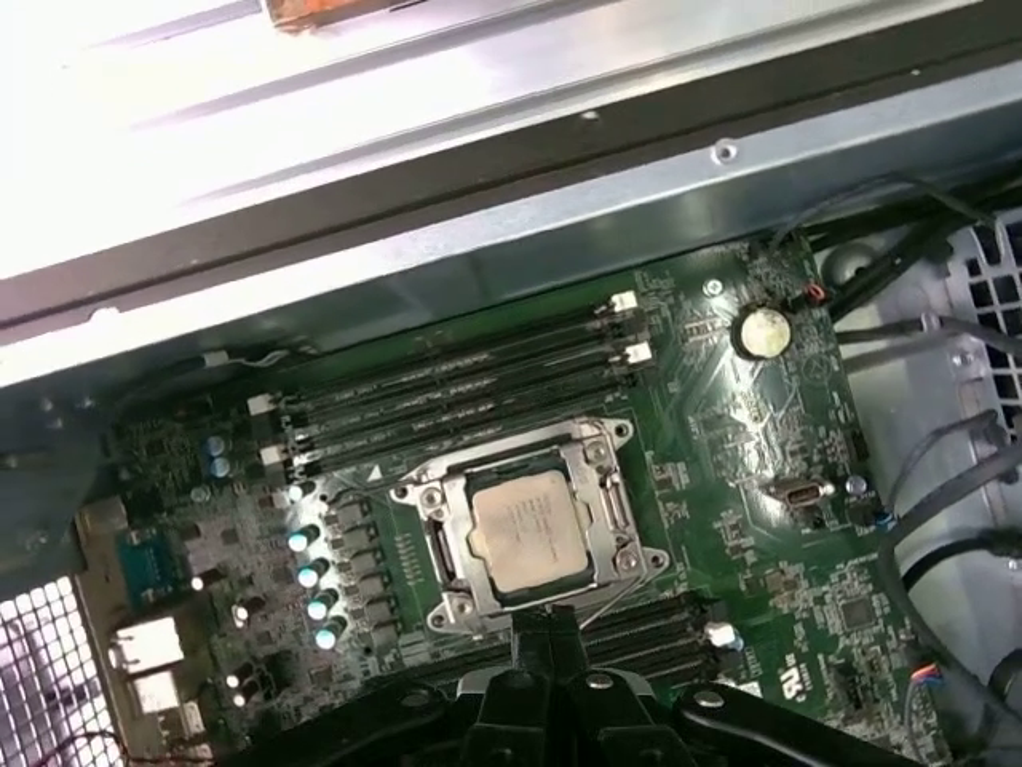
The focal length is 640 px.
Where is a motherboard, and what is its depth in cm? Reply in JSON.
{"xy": [629, 446], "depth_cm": 26.1}
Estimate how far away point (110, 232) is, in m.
0.287
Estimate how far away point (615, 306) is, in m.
0.245
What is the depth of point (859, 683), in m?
0.260
